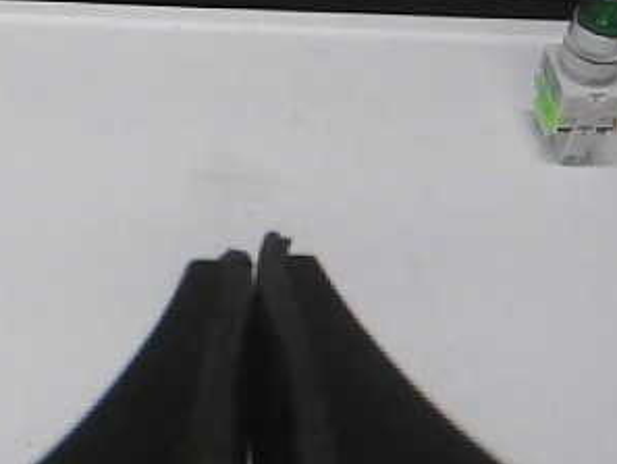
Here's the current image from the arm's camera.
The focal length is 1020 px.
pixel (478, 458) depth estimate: 8cm.
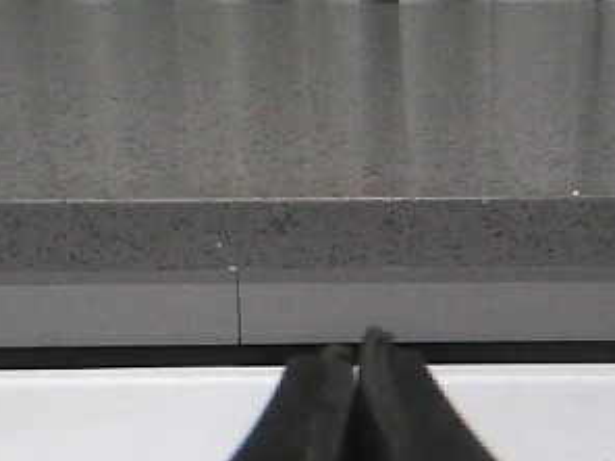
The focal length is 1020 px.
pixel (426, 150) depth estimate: 59cm.
